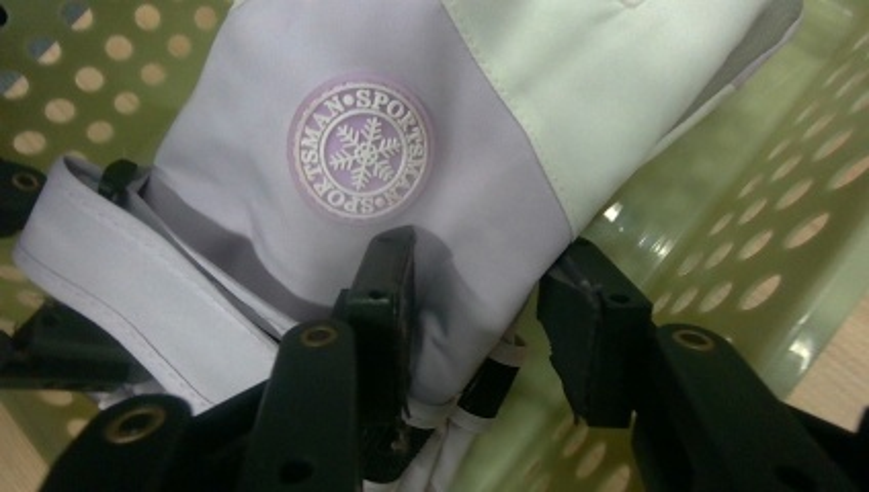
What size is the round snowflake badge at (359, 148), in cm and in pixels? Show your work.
Physical span ≈ 2.7 cm
Edges: (359, 80), (359, 218)
Apparent span = 218 − 80 = 138 px
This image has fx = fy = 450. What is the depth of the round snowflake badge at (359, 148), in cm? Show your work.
Distance from the camera = focal length × physical span / apparent span = 450 × 2.7 / 138 = 8.8 cm
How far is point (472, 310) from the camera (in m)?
0.089
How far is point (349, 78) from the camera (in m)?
0.086
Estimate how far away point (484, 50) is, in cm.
8.7
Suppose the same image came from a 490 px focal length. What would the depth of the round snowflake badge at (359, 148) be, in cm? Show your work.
Distance from the camera = focal length × physical span / apparent span = 490 × 2.7 / 138 = 9.6 cm
